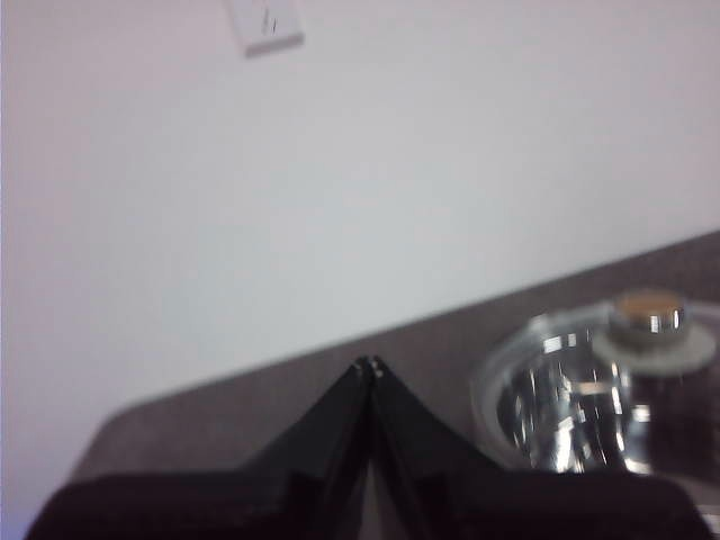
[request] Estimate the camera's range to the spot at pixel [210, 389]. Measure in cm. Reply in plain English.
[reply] Relative to the camera, the spot at pixel [210, 389] sits at a depth of 80.3 centimeters.
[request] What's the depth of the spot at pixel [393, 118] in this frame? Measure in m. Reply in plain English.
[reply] The estimated depth of the spot at pixel [393, 118] from the camera is 0.745 meters.
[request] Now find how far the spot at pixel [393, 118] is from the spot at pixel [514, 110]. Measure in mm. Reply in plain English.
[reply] The straight-line distance between the spot at pixel [514, 110] and the spot at pixel [393, 118] is 186 millimeters.
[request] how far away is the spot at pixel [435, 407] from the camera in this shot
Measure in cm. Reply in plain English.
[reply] From the lens, the spot at pixel [435, 407] is about 60.4 centimeters away.
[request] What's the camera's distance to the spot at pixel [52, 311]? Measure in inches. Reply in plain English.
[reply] The spot at pixel [52, 311] sits 29.7 inches from the camera.
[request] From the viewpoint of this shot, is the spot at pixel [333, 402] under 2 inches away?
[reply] No.
